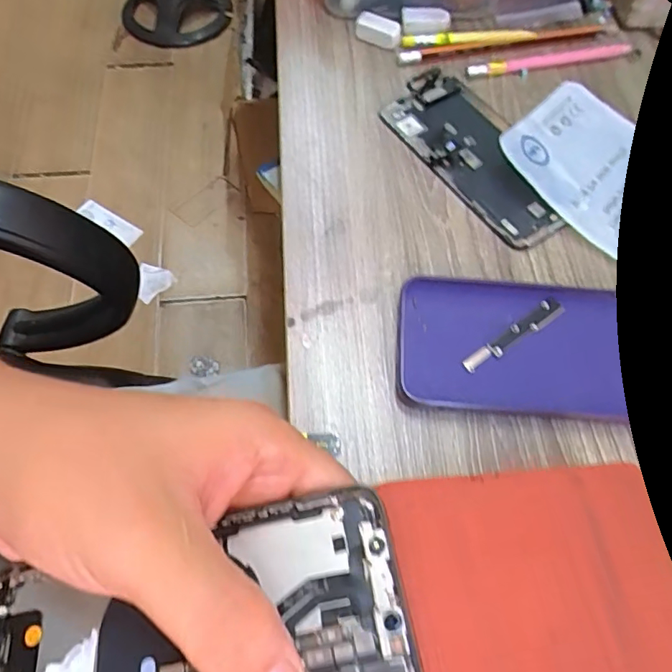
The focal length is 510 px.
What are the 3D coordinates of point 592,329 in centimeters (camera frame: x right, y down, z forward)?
(13.7, -0.3, 27.5)

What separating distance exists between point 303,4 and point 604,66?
22.3 centimetres

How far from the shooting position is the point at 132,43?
4.684 ft

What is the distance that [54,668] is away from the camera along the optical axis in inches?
6.39

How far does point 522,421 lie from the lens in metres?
0.253

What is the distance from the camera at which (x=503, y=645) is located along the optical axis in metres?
0.177

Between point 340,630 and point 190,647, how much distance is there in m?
0.046

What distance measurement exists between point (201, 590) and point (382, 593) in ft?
0.188

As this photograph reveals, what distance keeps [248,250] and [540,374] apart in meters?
0.961

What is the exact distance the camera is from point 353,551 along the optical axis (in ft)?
0.545

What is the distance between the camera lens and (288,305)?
0.276m

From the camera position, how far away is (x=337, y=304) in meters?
0.279

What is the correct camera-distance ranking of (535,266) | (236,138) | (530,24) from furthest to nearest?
(236,138), (530,24), (535,266)

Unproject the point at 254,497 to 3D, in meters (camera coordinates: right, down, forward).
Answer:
(-0.028, 0.055, 0.175)

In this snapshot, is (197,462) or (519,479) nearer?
(197,462)

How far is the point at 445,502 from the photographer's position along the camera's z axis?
0.651 feet

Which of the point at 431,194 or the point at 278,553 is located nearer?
the point at 278,553

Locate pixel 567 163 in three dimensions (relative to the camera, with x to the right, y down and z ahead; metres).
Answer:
(0.145, -0.108, 0.322)

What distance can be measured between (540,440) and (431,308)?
0.085 meters

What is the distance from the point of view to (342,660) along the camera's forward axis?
0.148 m

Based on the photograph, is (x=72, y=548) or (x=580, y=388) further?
(x=580, y=388)

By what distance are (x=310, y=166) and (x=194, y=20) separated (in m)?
1.387

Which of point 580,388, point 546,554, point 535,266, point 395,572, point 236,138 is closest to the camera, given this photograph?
point 395,572
